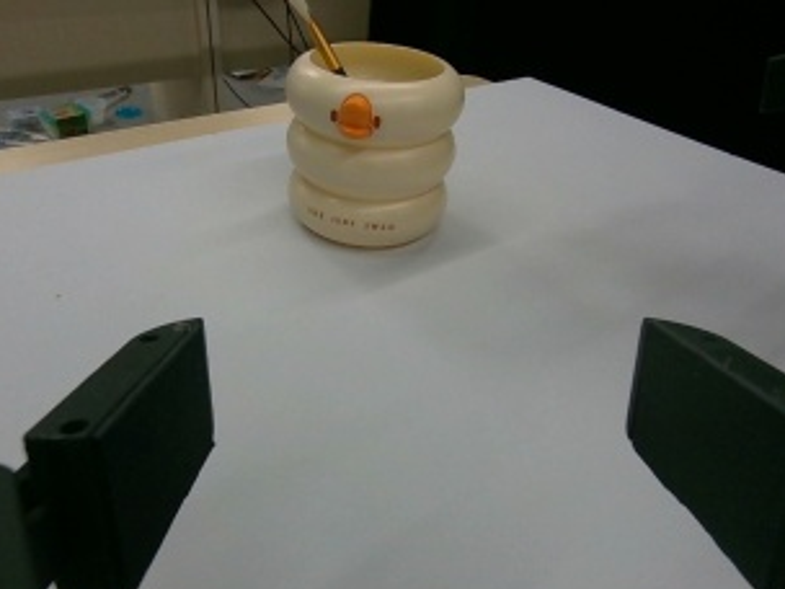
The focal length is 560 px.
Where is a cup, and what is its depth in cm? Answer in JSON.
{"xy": [370, 145], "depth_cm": 29.8}
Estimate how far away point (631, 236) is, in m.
0.384
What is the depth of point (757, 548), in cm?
7.3
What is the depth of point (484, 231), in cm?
37.5
